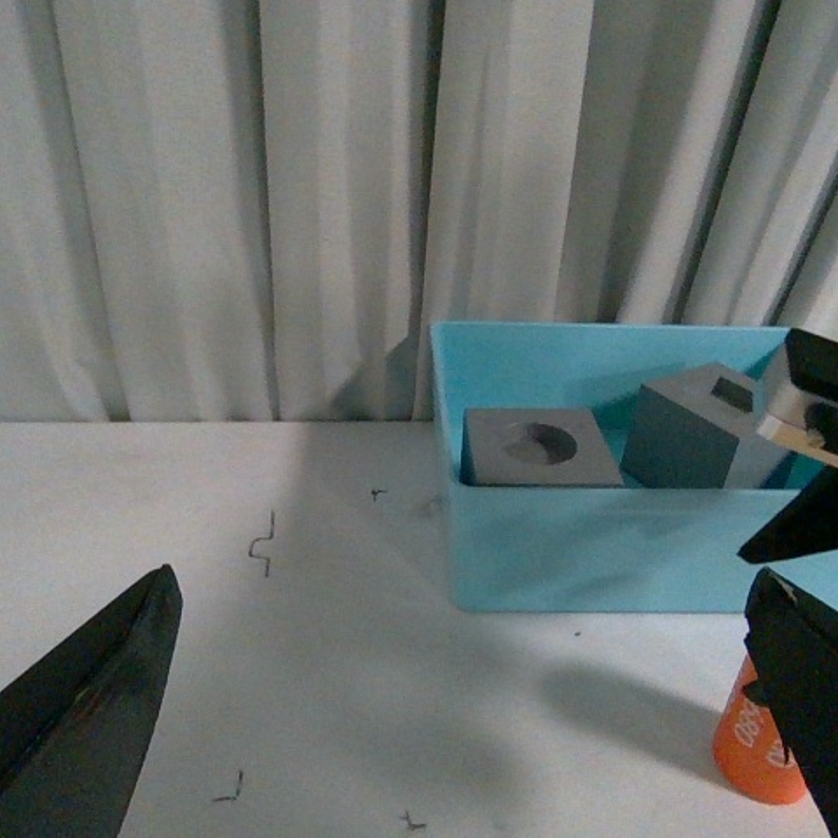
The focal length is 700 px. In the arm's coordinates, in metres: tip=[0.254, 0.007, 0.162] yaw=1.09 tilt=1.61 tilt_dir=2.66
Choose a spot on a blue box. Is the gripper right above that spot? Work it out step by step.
Blue box: pixel (613, 543)
Where the gripper would land: below the image
Offset right in the image: about 0.130 m
Offset up in the image: about 0.245 m
Image right, in the arm's axes = (cos(yaw), sin(yaw)) = (cos(1.09), sin(1.09)) = (0.462, 0.887)
Image up, in the arm's axes = (-sin(yaw), cos(yaw)) = (-0.887, 0.462)
Move = offset right * image right + offset up * image up = 0.130 * (0.462, 0.887) + 0.245 * (-0.887, 0.462) = (-0.157, 0.229) m
Goal = tip + move = (0.254, 0.007) + (-0.157, 0.229) = (0.097, 0.236) m
Length of the move = sqrt((-0.157)^2 + 0.229^2) = 0.278 m
Lined up (within 0.02 m)? 0.278 >= 0.02, so no
